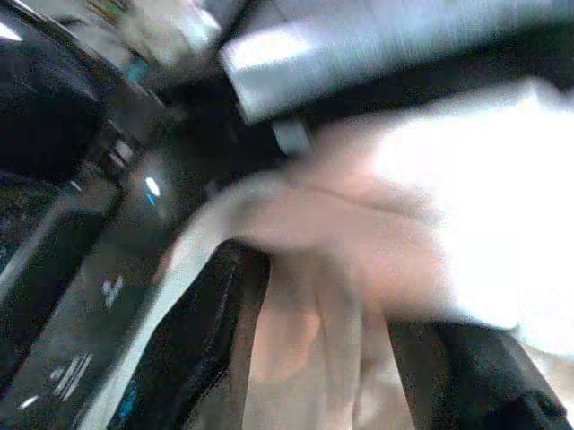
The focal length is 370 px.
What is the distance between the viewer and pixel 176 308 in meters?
0.065

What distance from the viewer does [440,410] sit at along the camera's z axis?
0.203 ft

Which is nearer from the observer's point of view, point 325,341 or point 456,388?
point 456,388

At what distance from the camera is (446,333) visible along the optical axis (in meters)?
0.060

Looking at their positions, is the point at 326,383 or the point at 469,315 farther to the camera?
the point at 326,383

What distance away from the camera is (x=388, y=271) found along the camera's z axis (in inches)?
2.61

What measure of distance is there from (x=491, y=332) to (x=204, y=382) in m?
0.049

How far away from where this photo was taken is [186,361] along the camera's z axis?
63mm

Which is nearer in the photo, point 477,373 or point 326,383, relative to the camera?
point 477,373

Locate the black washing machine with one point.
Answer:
(80, 340)

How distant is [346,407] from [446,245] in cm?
5.7

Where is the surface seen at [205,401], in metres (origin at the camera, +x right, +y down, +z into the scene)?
(-0.014, 0.031, 0.061)

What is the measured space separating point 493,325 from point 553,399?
0.042 feet

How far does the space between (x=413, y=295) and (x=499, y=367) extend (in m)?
0.017

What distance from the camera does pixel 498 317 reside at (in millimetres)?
63

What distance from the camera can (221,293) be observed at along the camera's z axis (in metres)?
0.066

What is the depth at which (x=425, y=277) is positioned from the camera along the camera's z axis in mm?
64

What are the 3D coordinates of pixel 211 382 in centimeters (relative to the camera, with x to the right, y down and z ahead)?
(-1.3, 2.9, 6.2)
